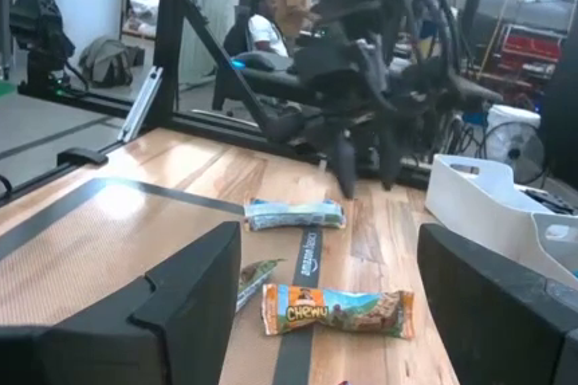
Gripper needs to face the bar located at (x=337, y=313). What's the shift across and up/down?
2.7 cm to the right, then 18.4 cm down
Given the gripper's current pointing direction, how far ahead of the fingertips is the bar located at (x=337, y=313)?
19.5 cm
